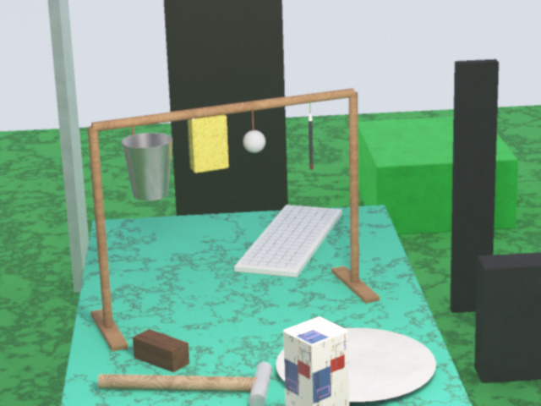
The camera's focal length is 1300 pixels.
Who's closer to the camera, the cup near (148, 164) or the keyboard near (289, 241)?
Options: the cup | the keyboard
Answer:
the cup
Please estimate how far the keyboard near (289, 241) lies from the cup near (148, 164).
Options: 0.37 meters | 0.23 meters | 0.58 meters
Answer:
0.58 meters
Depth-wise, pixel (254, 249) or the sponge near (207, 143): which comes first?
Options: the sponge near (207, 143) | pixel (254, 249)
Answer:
the sponge near (207, 143)
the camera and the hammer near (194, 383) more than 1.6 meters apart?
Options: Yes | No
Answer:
Yes
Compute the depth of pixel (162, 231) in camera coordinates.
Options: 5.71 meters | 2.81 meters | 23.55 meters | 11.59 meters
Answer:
2.81 meters
